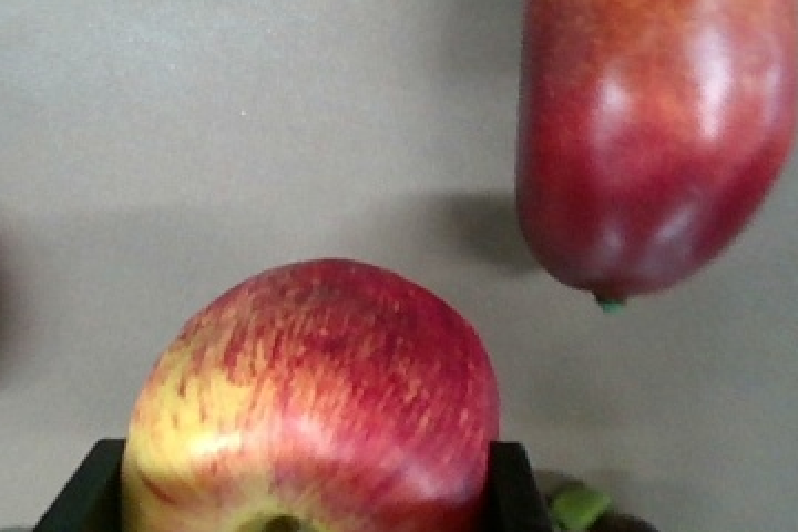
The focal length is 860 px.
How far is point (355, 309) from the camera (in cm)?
14.2
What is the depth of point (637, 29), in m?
0.186
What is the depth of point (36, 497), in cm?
28.5
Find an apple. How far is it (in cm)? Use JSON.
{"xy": [313, 428], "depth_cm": 12.8}
